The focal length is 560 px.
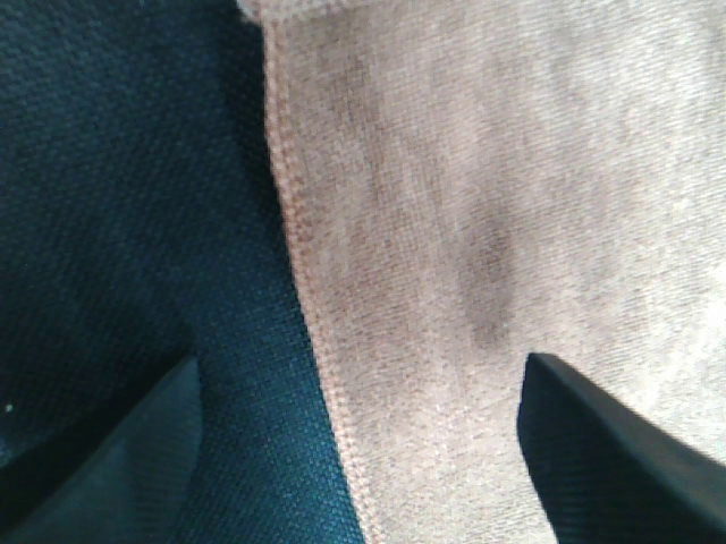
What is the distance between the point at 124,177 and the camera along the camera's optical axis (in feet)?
0.340

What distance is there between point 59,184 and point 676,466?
108 millimetres

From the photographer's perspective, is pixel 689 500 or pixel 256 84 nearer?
pixel 689 500

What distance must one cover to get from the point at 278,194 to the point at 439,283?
0.141 ft

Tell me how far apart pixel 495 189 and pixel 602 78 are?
3.2 cm

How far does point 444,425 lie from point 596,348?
0.146 feet

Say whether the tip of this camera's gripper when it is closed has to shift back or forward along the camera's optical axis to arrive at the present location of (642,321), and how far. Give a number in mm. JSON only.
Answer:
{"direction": "forward", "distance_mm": 26}

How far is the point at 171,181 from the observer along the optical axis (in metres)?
0.106

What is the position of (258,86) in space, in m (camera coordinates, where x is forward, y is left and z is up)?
(0.104, 0.019, 0.030)

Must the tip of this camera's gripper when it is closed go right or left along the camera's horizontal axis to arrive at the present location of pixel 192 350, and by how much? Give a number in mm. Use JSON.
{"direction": "left", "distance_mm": 35}

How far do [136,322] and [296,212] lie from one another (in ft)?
0.128

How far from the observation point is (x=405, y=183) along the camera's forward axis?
11.8 centimetres

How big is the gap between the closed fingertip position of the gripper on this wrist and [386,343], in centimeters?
1.5

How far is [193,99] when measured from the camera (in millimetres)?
102

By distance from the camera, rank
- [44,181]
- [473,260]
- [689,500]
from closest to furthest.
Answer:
[689,500] → [44,181] → [473,260]

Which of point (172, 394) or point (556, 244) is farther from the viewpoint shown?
point (556, 244)

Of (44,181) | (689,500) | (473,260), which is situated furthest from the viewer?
(473,260)

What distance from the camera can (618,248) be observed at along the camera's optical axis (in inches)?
5.42

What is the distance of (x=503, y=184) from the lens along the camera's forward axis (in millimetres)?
124

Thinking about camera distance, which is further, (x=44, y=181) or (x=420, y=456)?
(x=420, y=456)

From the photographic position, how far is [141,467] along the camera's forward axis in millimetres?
91

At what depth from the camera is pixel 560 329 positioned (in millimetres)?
142

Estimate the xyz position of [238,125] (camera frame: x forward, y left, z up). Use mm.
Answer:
(106, 23, 23)

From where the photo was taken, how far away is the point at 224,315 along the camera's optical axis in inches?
4.62

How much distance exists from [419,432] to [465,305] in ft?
0.116

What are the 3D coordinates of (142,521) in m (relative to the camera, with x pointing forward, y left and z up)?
(0.092, 0.035, -0.045)

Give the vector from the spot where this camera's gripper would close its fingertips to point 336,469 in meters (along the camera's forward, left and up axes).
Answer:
(0.018, 0.006, -0.023)
